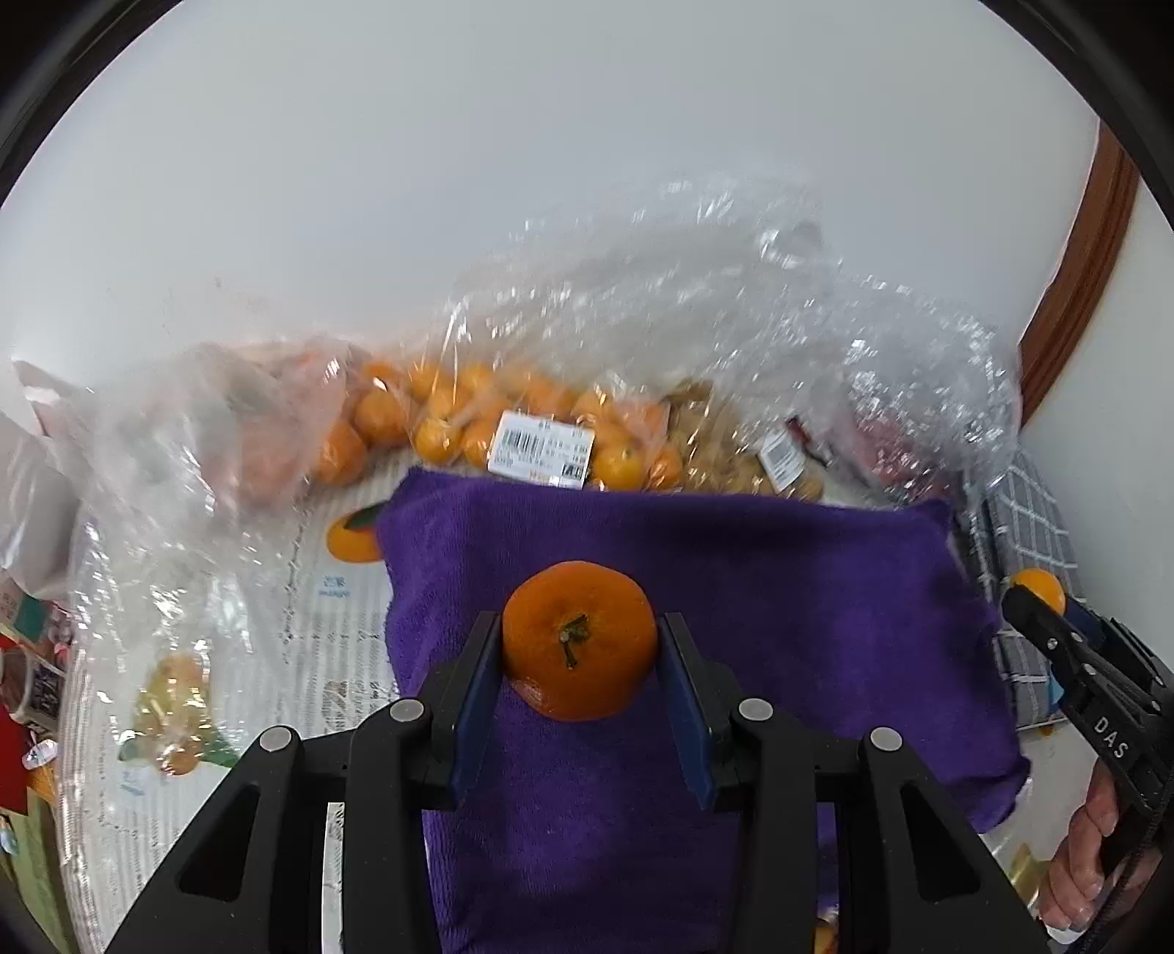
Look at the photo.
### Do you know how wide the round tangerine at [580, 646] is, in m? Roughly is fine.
About 0.04 m across.

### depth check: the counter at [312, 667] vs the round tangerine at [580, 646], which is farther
My answer is the counter.

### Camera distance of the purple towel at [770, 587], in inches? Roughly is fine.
It's roughly 10 in from the lens.

